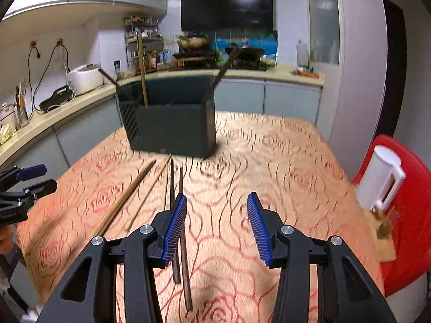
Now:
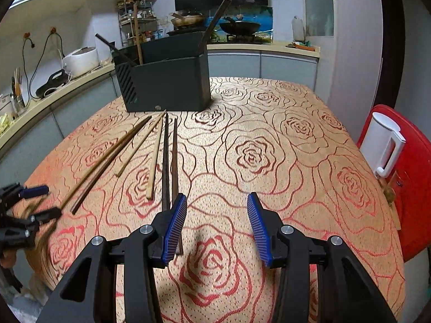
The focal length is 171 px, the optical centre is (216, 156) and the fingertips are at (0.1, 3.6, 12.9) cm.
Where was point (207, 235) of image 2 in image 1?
[213, 295]
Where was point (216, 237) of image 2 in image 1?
[221, 297]
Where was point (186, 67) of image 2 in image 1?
[192, 116]
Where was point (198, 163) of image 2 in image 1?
[205, 225]
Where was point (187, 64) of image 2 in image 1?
[193, 113]
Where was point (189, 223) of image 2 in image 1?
[197, 284]
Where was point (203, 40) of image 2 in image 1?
[211, 87]
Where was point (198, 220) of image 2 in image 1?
[205, 282]
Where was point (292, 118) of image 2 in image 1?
[295, 169]
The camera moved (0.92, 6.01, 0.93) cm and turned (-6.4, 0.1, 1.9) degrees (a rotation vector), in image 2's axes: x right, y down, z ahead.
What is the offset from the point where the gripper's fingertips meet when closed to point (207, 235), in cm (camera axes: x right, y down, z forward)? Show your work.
Same point in image 1: (213, 295)
Lens distortion: too large to triangulate
Estimated depth ≈ 14.3 cm
Right of the camera ≈ -0.8 cm
Down from the camera ≈ 7.2 cm
From the fingertips = (right, down, depth) − fingertips = (-0.8, 7.2, 14.3) − (0.1, 3.6, 12.9) = (-0.9, 3.6, 1.4) cm
Between the fingers? no
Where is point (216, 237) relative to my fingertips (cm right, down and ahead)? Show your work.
Same point in image 1: (221, 297)
Lens distortion: too large to triangulate
Estimated depth ≈ 14.1 cm
Right of the camera ≈ 0.0 cm
Down from the camera ≈ 7.3 cm
From the fingertips = (right, down, depth) − fingertips = (0.0, 7.3, 14.1) − (0.1, 3.6, 12.9) = (-0.1, 3.7, 1.2) cm
Between the fingers? no
